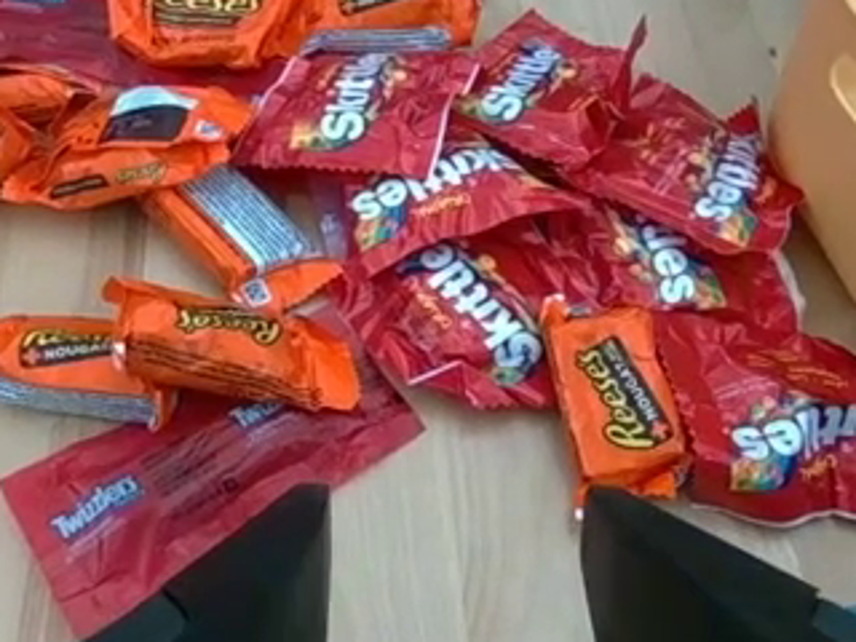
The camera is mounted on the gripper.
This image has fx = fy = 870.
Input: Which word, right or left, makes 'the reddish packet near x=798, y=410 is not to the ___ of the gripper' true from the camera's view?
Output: left
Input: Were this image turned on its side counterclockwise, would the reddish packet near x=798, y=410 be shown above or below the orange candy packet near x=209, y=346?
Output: above
